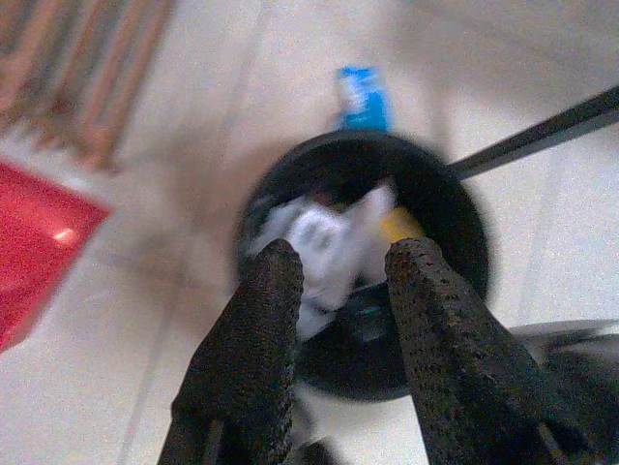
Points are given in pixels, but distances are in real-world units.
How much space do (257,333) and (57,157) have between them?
1.982 ft

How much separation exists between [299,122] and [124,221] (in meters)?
0.30

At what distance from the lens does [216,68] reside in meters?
0.59

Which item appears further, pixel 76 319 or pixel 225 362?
pixel 76 319

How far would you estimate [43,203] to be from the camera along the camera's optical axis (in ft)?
1.74

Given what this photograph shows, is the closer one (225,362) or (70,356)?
(225,362)

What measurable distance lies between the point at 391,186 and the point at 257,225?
160mm

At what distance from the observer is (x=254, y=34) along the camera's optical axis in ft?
1.98

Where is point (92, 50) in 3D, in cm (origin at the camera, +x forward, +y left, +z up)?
(54.3, 30.1, 25.4)

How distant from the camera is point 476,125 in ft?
2.14

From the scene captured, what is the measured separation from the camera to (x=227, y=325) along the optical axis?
0.225 ft

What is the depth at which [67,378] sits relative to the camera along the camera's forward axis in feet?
1.79

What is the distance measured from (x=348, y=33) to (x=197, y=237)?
0.40 metres

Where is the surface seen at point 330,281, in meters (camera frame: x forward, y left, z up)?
(0.456, -0.025, -0.056)

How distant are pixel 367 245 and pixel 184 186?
29.0 centimetres

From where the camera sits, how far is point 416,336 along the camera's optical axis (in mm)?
78

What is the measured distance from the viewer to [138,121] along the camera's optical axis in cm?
57.2

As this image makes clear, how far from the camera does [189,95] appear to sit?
1.924 feet

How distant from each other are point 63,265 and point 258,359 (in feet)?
1.82

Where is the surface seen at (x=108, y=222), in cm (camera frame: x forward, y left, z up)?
(56.3, 28.7, 1.6)

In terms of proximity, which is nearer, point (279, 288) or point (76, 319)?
point (279, 288)
